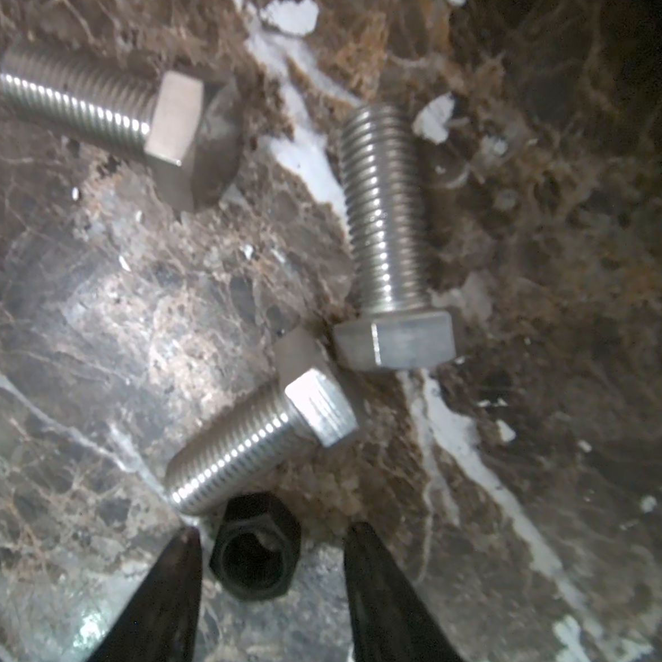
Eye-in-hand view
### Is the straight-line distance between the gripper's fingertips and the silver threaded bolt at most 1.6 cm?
no

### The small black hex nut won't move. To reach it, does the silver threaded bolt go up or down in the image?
down

